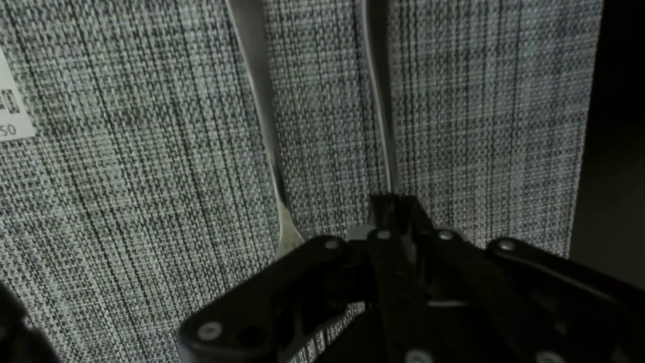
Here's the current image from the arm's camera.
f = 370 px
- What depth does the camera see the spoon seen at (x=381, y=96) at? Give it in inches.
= 6.1
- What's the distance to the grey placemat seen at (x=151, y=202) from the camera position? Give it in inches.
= 6.3
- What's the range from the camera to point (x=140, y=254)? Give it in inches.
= 6.6
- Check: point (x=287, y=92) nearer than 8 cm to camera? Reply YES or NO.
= NO.
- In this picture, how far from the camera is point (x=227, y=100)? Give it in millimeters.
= 149
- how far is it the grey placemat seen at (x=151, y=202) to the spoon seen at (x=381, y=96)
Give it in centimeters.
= 10.9
